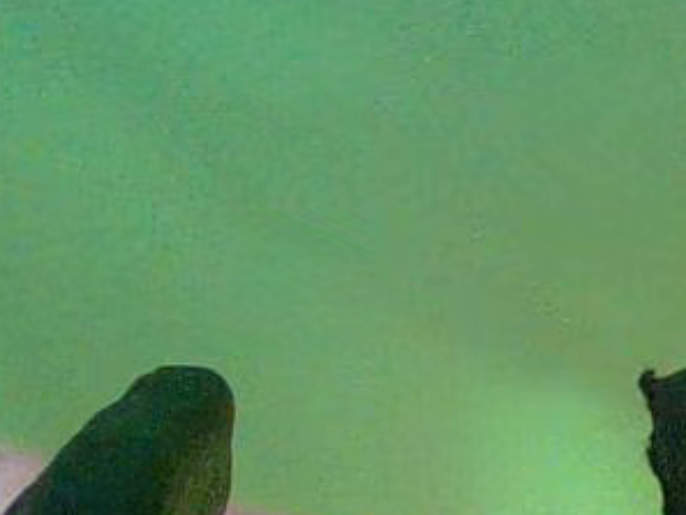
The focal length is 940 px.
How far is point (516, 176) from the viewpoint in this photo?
0.599 ft

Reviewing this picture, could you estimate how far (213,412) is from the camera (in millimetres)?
97

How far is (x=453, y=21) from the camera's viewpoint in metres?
0.17

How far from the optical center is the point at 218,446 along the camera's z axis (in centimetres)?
9.8

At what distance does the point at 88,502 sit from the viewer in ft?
0.24
